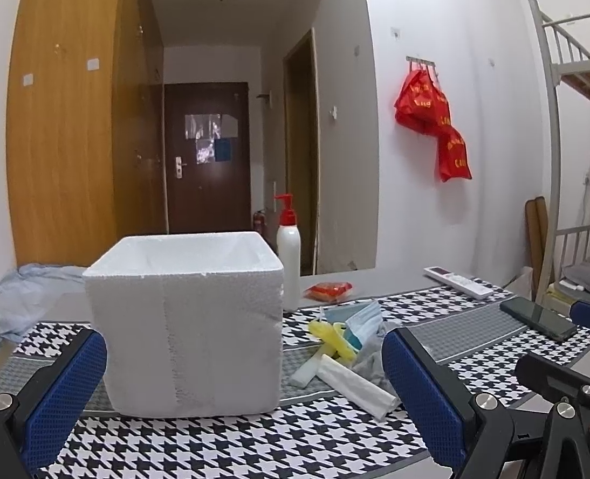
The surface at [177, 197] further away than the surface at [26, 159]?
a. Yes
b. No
a
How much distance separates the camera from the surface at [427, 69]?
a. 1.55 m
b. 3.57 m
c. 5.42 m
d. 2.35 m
a
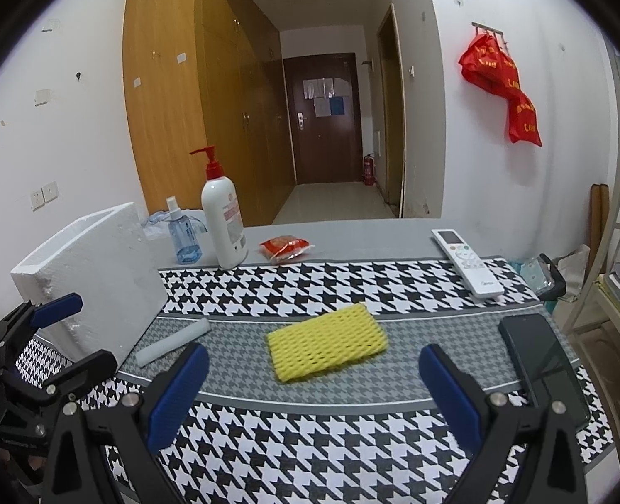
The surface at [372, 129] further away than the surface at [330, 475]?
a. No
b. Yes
b
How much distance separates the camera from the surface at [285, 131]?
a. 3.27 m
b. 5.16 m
a
